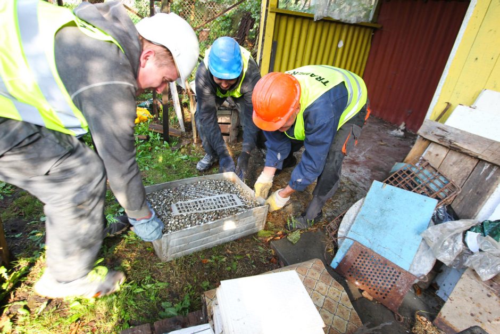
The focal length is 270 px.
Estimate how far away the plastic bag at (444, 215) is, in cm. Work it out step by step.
Opposite edges: (432, 217), (452, 212)
Physical size: about 19.9 cm
Size in pixels = sqrt((452 - 432)^2 + (217 - 212)^2) = 21 px
Depth = focal length * physical size / size in pixels = 270 * 19.9 / 21 = 255.9 cm
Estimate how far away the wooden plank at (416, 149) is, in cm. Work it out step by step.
Opposite edges: (424, 138), (409, 163)
Physical size: about 32.5 cm
Size in pixels = sqrt((424 - 409)^2 + (163 - 138)^2) = 29 px
Depth = focal length * physical size / size in pixels = 270 * 32.5 / 29 = 302.6 cm
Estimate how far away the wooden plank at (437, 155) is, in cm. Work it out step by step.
Opposite edges: (444, 146), (431, 166)
Physical size: about 24.3 cm
Size in pixels = sqrt((444 - 431)^2 + (166 - 146)^2) = 24 px
Depth = focal length * physical size / size in pixels = 270 * 24.3 / 24 = 273.4 cm
